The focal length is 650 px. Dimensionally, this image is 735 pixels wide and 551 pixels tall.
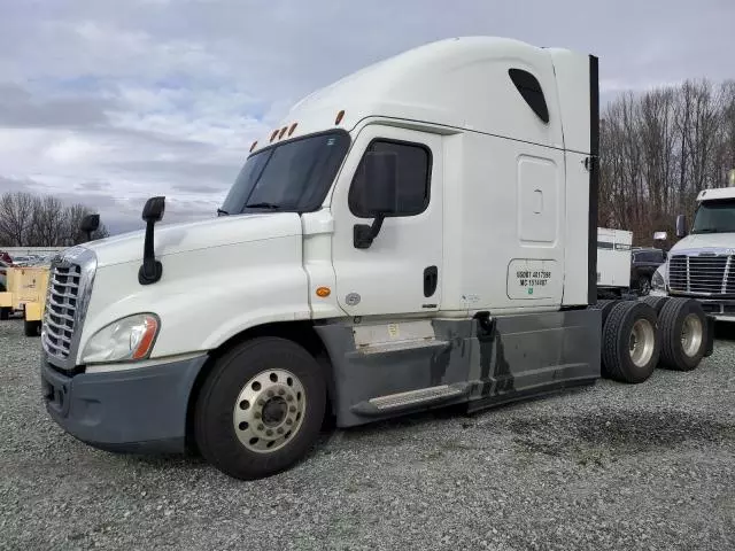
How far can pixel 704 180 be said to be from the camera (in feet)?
150

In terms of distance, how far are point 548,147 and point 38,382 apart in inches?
254

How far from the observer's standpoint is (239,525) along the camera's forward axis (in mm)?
3811

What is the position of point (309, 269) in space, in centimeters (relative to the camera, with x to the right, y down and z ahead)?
(-43, -5, 475)

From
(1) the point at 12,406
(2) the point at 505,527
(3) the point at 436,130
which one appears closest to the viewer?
(2) the point at 505,527

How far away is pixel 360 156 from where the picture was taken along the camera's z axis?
4969 mm

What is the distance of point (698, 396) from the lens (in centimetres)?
693

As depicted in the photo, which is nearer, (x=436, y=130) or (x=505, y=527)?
(x=505, y=527)

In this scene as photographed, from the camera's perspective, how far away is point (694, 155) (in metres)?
46.8

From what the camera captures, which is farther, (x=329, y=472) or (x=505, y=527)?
(x=329, y=472)

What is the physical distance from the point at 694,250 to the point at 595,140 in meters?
5.43

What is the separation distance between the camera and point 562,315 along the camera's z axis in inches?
253

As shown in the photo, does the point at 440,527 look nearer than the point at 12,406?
Yes

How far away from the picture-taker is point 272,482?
4.43m

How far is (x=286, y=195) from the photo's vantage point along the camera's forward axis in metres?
5.15

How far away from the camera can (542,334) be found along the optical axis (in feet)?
20.5

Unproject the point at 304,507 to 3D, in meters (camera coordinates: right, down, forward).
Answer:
(-0.39, 1.45, 4.03)

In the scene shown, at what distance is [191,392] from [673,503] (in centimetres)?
318

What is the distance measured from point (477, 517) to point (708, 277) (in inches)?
342

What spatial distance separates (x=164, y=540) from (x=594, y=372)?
4753 mm

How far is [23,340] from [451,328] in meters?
10.2

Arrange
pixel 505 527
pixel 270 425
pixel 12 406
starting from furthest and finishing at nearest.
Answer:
pixel 12 406 > pixel 270 425 > pixel 505 527

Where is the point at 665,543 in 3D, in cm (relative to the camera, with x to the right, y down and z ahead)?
(164, 147, 355)
